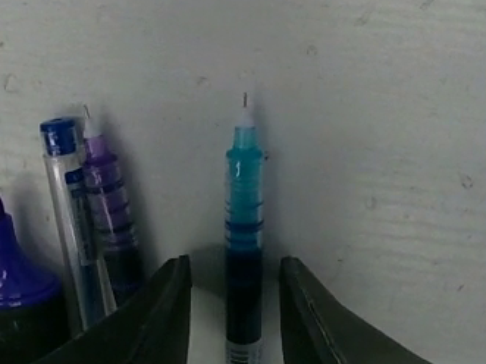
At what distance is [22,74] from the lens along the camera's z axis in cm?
14.0

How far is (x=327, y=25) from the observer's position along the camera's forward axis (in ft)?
0.435

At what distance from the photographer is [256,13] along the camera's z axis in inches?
5.21

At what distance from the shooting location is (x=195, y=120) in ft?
0.464

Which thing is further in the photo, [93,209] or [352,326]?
[93,209]

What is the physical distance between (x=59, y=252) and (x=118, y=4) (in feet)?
0.221

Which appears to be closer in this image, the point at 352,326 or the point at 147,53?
the point at 352,326

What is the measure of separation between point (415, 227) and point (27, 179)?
0.100 m

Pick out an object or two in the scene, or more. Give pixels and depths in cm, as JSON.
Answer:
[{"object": "uncapped teal pen", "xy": [244, 223], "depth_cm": 14.2}, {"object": "purple marker", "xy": [4, 272], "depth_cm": 14.4}]

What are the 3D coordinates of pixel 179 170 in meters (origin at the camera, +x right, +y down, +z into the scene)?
(-0.016, -0.003, 0.146)

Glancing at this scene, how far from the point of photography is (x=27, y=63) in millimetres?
139

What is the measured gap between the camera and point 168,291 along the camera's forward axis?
11.4cm

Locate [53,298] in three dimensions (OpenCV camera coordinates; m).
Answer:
(-0.048, 0.030, 0.147)

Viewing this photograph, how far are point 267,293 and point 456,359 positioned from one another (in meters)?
0.055

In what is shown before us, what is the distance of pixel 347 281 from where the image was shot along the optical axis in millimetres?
154

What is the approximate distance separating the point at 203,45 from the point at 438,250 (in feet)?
0.259

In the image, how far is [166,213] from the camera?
0.150 m
